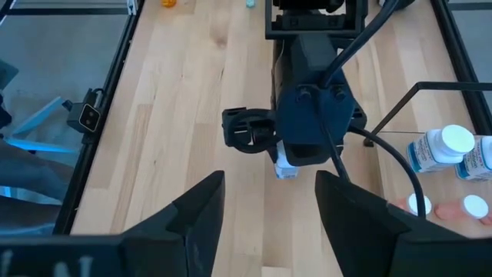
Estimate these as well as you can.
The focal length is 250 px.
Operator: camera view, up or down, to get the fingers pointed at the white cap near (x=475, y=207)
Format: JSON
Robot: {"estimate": "down"}
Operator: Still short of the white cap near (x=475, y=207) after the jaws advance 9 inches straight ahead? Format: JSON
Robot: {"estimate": false}
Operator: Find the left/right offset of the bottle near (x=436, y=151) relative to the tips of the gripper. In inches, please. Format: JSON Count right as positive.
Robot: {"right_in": 9.8}
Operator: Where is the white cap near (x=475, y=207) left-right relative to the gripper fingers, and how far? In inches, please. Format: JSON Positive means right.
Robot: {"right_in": 10.7}
